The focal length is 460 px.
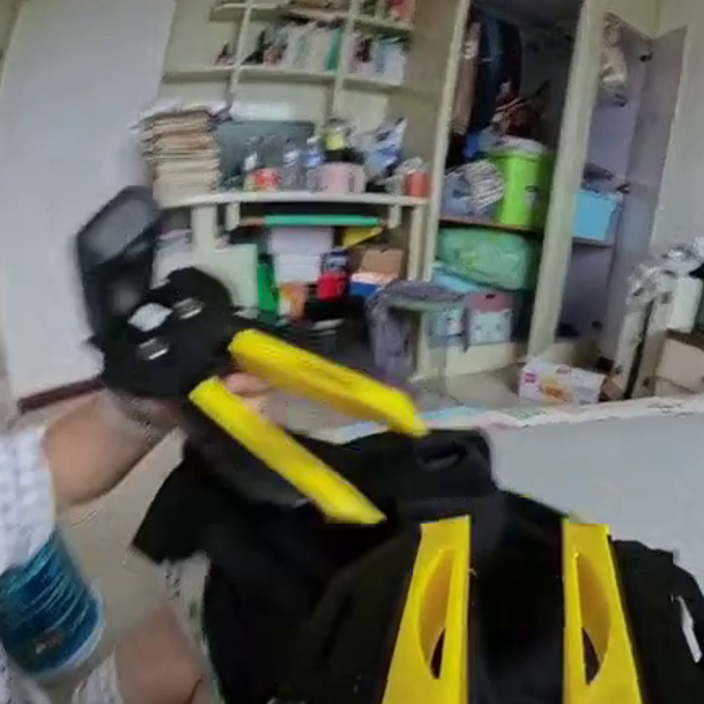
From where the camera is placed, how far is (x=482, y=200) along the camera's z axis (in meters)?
2.382

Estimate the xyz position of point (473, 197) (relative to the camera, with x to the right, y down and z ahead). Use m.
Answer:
(0.564, -0.818, 2.367)

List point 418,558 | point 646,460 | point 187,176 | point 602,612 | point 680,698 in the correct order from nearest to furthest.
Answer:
point 680,698 < point 602,612 < point 418,558 < point 646,460 < point 187,176

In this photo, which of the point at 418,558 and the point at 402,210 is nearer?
the point at 418,558

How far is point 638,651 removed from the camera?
55mm

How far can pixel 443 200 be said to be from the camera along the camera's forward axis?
2.363 m

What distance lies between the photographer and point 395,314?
6.809 ft

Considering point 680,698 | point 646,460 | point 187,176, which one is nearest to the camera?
point 680,698

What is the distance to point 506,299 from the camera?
263.4 centimetres

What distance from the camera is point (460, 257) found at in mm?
2464

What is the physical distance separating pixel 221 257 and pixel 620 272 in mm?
2243

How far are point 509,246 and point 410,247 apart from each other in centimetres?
57.0

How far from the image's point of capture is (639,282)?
1.958 metres

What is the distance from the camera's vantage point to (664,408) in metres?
0.801

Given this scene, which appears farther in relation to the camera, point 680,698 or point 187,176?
point 187,176

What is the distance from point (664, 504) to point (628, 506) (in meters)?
0.056

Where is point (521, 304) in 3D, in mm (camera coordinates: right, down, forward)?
(961, -314, 2666)

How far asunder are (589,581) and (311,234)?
2474mm

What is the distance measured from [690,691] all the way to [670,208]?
2.955 meters

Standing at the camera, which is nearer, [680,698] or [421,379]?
[680,698]

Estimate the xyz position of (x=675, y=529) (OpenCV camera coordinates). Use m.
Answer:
(0.347, 0.173, 0.385)

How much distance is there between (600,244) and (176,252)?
7.802 ft

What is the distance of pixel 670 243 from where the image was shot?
2.255m
